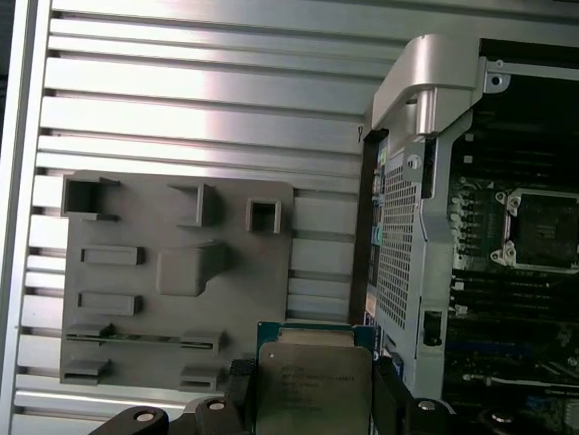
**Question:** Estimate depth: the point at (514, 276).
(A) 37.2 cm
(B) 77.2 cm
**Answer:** A

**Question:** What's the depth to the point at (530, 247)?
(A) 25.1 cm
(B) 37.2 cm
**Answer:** B

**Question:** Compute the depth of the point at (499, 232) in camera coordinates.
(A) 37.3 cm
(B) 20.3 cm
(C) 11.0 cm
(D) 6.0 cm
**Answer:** A

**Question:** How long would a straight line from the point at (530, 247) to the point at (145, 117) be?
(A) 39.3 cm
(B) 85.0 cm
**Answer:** A

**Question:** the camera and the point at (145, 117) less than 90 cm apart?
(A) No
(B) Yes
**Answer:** B

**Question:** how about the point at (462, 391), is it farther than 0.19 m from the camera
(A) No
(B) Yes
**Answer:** B

